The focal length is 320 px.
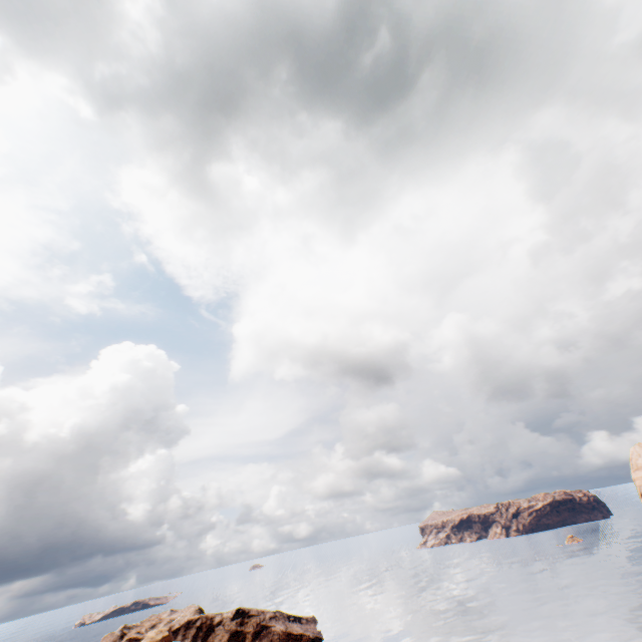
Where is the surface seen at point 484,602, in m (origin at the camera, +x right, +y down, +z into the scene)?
(40.47, 69.85, 79.69)

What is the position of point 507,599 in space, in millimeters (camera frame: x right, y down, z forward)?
(45433, 67966, 78375)

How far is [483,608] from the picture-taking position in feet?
249

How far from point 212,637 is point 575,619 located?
3102 inches

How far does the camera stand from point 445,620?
73.5 metres

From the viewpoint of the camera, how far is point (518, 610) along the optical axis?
70.4 m

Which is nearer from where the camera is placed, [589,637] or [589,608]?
[589,637]

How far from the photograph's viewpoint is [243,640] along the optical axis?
76250 mm

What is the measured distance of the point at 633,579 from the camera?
73.9 metres

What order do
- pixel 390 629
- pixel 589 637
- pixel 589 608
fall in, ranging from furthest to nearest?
pixel 390 629 → pixel 589 608 → pixel 589 637

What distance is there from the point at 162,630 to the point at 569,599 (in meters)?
91.9

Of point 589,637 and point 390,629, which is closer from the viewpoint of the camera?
point 589,637

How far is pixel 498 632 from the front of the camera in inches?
2442

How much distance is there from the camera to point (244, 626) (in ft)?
257

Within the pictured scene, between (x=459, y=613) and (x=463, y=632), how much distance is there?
503 inches

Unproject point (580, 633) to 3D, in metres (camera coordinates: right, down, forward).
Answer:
(44.56, 53.69, 55.16)

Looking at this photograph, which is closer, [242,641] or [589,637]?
[589,637]

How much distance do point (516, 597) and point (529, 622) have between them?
18285mm

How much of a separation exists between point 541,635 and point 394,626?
3342cm

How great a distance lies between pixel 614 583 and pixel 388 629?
174ft

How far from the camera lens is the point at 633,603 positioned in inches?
2441

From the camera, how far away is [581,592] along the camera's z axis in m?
72.8

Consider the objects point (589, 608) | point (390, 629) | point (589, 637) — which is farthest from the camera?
point (390, 629)
